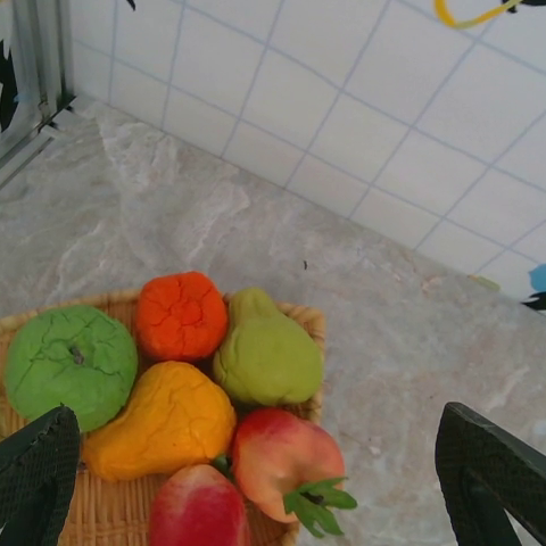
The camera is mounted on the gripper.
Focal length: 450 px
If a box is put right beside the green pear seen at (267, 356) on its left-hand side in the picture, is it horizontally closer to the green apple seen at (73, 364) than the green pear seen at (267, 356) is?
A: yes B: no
A

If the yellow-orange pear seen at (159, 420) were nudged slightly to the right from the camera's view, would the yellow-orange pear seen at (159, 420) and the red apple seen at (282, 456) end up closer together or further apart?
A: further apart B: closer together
B

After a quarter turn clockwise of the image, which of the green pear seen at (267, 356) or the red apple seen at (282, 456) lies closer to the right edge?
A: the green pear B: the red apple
A

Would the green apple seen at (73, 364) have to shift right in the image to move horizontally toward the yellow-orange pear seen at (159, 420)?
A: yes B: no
A

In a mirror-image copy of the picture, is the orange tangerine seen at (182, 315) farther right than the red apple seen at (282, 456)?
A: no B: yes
B

